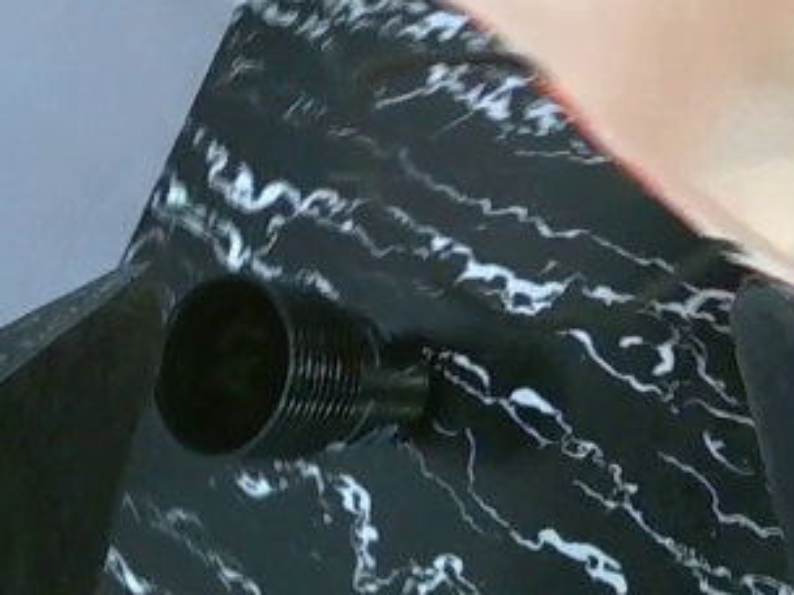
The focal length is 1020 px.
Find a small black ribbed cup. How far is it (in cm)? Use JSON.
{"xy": [259, 366], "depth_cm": 54.5}
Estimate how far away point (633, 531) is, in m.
0.51
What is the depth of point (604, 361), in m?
0.54
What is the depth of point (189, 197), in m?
0.71
